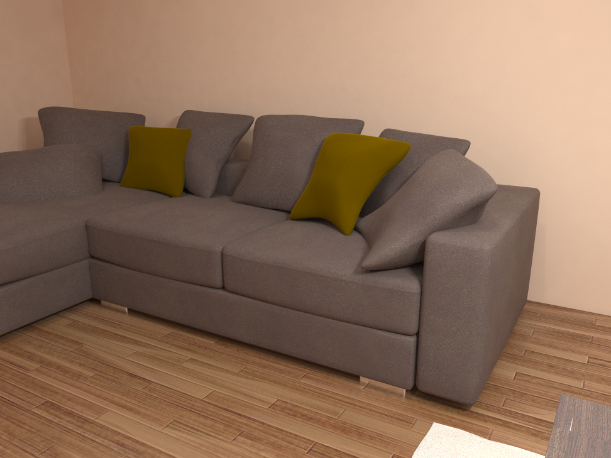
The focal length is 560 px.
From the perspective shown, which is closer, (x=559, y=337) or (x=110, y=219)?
(x=559, y=337)

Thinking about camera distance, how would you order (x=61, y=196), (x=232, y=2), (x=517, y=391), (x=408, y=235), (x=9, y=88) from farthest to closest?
(x=9, y=88)
(x=232, y=2)
(x=61, y=196)
(x=517, y=391)
(x=408, y=235)

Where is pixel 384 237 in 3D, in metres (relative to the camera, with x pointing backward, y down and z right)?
(-2.35, 0.04, 0.33)

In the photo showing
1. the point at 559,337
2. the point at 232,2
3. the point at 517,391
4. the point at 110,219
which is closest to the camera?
the point at 517,391

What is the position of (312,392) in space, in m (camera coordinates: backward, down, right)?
(-2.48, 0.73, 0.03)

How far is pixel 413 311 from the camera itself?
231 centimetres

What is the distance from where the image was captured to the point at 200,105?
14.6 feet

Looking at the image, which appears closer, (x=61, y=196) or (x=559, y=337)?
(x=559, y=337)

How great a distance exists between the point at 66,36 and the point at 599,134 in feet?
14.5

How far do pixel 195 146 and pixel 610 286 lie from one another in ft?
9.05

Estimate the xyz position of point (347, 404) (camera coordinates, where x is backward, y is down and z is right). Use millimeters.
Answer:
(-2400, 757, 180)

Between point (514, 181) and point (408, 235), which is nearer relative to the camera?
point (408, 235)

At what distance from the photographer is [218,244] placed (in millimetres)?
2791

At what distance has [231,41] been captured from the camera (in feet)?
13.6

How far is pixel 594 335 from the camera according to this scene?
3042 millimetres

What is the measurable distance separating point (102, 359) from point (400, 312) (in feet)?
4.94

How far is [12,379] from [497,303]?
7.27 ft

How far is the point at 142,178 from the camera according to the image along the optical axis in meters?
3.87

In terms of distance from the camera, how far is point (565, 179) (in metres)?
3.23

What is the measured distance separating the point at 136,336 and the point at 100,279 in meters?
0.50

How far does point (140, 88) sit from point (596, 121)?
3473 mm

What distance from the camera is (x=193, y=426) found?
224 centimetres

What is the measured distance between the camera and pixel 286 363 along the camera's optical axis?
273 centimetres
